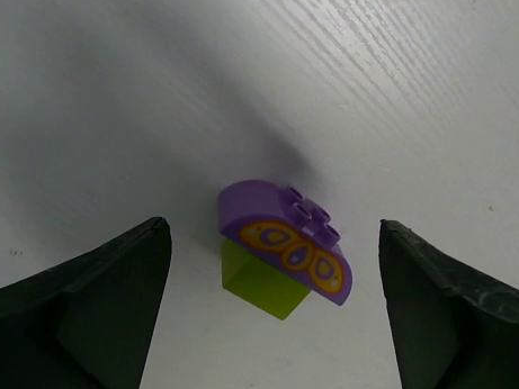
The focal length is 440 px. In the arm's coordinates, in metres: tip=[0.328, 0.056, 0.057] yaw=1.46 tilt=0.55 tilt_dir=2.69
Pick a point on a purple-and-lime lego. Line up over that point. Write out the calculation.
Purple-and-lime lego: at (280, 226)
Spot straight below the gripper: (264, 205)
Error right in the picture: about 0.006 m
Error up in the picture: about -0.006 m
Picture right, in the arm's axes = (cos(yaw), sin(yaw)) = (cos(1.46), sin(1.46)) = (0.111, 0.994)
Picture up, in the arm's axes = (-sin(yaw), cos(yaw)) = (-0.994, 0.111)
Move = error right * picture right + error up * picture up = 0.006 * (0.111, 0.994) + (-0.006) * (-0.994, 0.111) = (0.007, 0.005) m
New position = tip + move = (0.328, 0.056) + (0.007, 0.005) = (0.335, 0.061) m
Distance to move = sqrt(0.007^2 + 0.005^2) = 0.009 m
Lined up before the move (within 0.02 m)? 0.009 < 0.02, so yes
